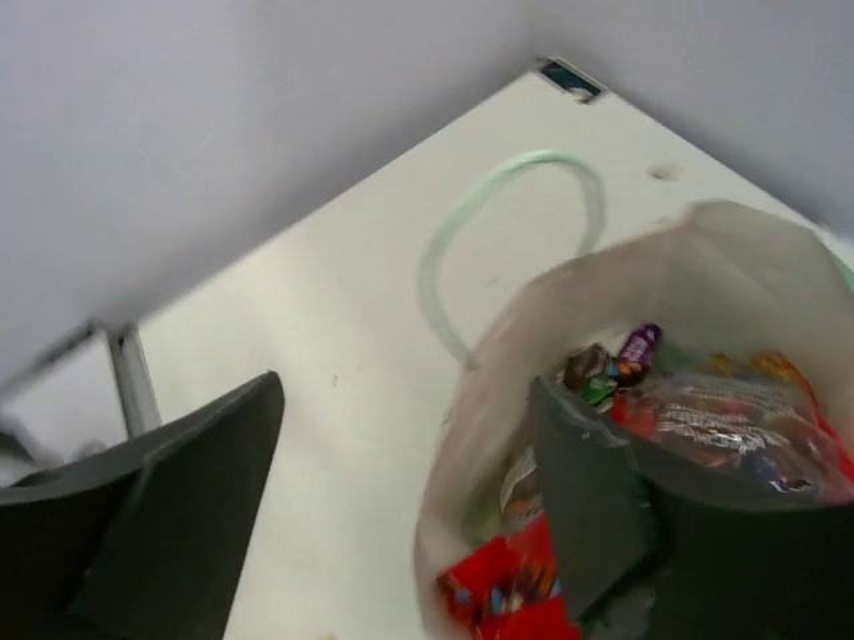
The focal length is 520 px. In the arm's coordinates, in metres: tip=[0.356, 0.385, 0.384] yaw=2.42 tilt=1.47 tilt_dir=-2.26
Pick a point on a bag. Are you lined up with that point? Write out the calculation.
Bag: at (734, 279)
Spot straight below the gripper: (521, 571)
Error right in the picture ≈ 0.146 m
Error up in the picture ≈ 0.108 m
Picture right, in the arm's axes = (cos(yaw), sin(yaw)) = (cos(2.42), sin(2.42)) = (-0.751, 0.661)
Picture up, in the arm's axes = (-sin(yaw), cos(yaw)) = (-0.661, -0.751)
Move = error right · picture right + error up · picture up = 0.146 · (-0.751, 0.661) + 0.108 · (-0.661, -0.751) = (-0.181, 0.015) m
Target = tip + move = (0.356, 0.385) + (-0.181, 0.015) = (0.175, 0.400) m
Length of the move = √((-0.181)² + 0.015²) = 0.182 m
Lined up (within 0.02 m)? 0.182 ≥ 0.02, so no
